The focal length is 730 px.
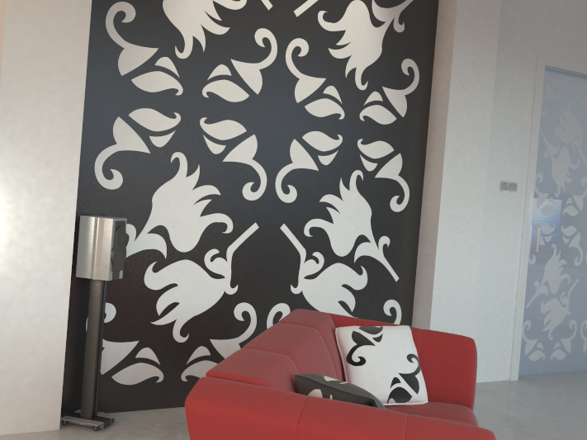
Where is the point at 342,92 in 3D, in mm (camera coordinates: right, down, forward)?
(319, -832, 4765)

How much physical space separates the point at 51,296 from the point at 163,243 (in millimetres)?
715

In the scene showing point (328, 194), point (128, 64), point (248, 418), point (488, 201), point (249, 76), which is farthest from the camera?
point (488, 201)

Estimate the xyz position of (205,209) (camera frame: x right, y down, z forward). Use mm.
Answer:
(-523, -64, 4374)

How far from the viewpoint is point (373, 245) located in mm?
4967

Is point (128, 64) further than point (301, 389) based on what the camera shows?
Yes

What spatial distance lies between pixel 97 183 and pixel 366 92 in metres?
1.87

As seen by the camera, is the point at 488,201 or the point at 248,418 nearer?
the point at 248,418

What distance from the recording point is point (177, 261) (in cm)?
432

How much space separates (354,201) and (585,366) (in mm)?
2855

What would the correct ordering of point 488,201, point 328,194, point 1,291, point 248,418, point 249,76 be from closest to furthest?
point 248,418 → point 1,291 → point 249,76 → point 328,194 → point 488,201

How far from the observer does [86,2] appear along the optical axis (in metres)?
3.77

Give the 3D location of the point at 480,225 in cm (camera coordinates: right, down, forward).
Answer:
(133, 4, 515)

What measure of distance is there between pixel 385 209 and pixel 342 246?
0.42 m

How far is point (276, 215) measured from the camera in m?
4.60

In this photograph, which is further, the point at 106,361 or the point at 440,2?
the point at 440,2

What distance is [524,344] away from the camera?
19.2 ft

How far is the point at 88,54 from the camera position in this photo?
13.1ft

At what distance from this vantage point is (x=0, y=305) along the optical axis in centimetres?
369

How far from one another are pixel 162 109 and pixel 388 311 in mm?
2080

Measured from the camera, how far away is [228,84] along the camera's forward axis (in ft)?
14.4

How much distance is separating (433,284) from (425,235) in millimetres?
347

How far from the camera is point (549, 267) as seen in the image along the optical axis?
5.92 meters
